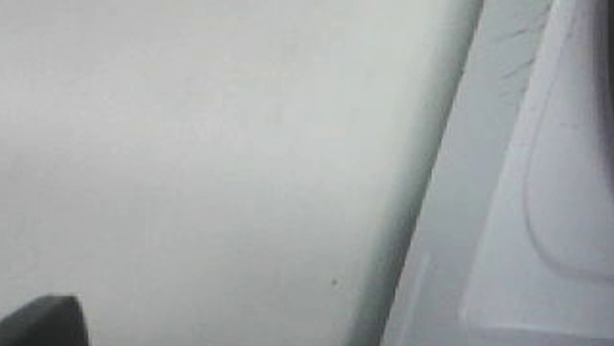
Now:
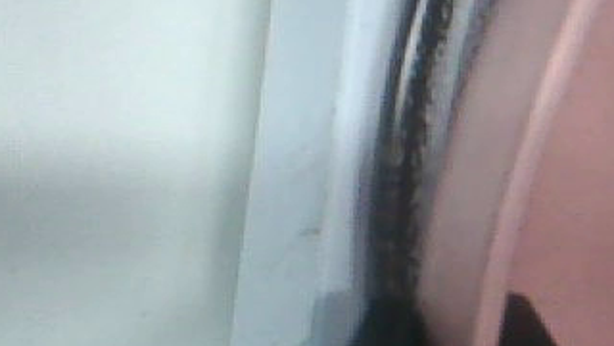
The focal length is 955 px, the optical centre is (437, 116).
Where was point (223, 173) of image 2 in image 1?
out of view
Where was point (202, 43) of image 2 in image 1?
out of view
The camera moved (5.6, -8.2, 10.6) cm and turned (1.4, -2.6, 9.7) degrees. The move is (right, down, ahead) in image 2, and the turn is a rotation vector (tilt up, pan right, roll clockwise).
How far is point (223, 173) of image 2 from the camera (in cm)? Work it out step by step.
In image 1: out of view, so can't triangulate
Depth by eye: about 17.7 cm
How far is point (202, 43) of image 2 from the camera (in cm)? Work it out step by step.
In image 1: out of view, so can't triangulate
Depth by eye: about 17.3 cm
